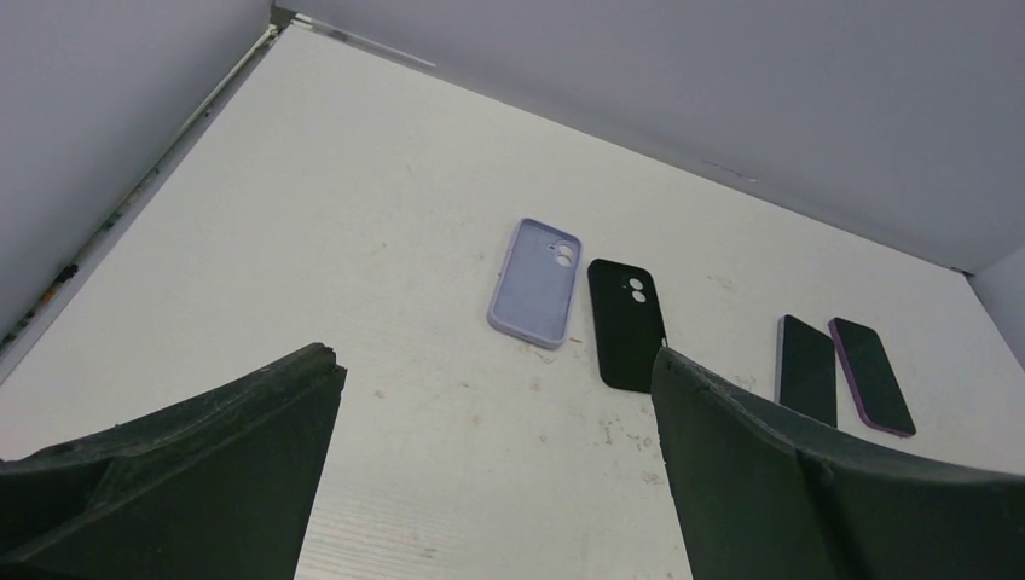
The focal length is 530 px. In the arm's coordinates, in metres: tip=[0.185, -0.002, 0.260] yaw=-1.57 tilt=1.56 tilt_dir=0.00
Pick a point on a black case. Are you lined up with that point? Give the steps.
Black case: at (627, 319)
Spot straight below the gripper: (370, 552)
Offset right in the picture ≈ 0.216 m
Offset up in the picture ≈ 0.235 m
Picture right, in the arm's axes = (cos(yaw), sin(yaw)) = (cos(-1.57), sin(-1.57)) = (0.001, -1.000)
Picture up, in the arm's axes = (-sin(yaw), cos(yaw)) = (1.000, 0.001)
Move = offset right · picture right + offset up · picture up = 0.216 · (0.001, -1.000) + 0.235 · (1.000, 0.001) = (0.235, -0.216) m
Goal = tip + move = (0.185, -0.002) + (0.235, -0.216) = (0.420, -0.218) m
Length of the move = √(0.235² + (-0.216)²) = 0.319 m
Lined up (within 0.02 m)? 0.319 ≥ 0.02, so no
